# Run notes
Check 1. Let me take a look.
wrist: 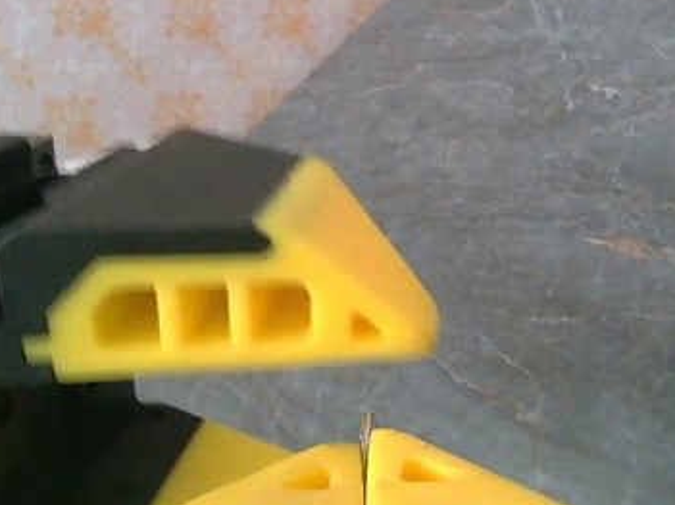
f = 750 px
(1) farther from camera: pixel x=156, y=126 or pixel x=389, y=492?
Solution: Pixel x=156, y=126
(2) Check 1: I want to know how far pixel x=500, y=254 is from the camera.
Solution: 421 millimetres
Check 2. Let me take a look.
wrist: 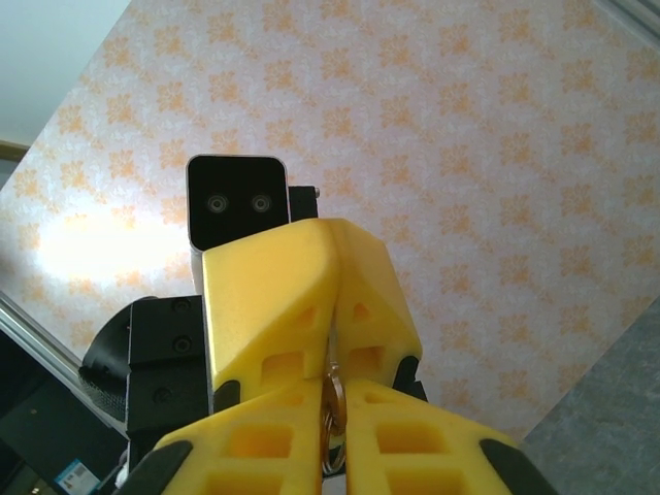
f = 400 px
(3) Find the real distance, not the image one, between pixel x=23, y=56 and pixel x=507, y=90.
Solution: 1008 millimetres
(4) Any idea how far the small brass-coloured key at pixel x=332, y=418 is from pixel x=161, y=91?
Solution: 728 millimetres
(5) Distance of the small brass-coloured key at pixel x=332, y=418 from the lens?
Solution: 99 millimetres
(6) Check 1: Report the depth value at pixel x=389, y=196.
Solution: 506 millimetres
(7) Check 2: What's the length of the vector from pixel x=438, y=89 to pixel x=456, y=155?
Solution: 108 millimetres
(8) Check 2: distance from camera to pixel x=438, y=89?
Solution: 634 millimetres
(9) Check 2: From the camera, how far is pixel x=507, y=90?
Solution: 624 millimetres
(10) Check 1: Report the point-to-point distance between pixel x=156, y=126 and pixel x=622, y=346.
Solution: 474 millimetres
